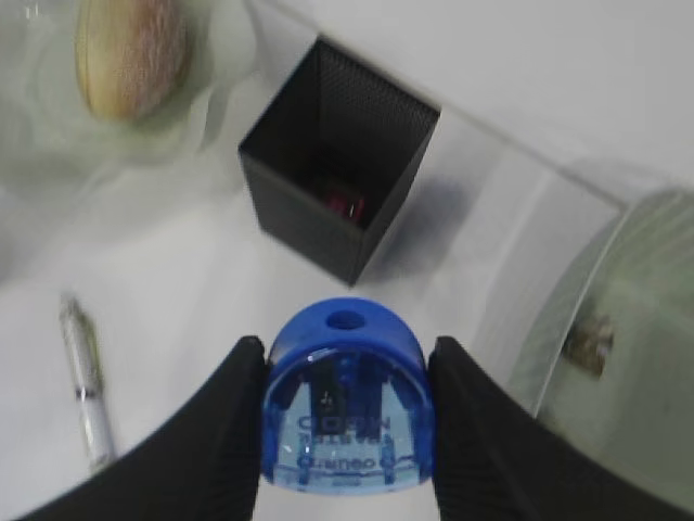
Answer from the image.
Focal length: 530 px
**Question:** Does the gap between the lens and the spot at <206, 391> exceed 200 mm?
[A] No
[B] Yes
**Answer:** A

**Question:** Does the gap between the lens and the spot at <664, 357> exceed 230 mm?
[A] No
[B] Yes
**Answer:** B

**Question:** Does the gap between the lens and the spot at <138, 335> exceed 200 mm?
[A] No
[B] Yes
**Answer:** B

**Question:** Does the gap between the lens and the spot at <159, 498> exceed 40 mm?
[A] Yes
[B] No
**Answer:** A

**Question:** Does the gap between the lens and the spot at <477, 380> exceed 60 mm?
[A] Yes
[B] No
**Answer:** A

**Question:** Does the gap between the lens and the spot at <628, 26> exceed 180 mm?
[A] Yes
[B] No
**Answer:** A

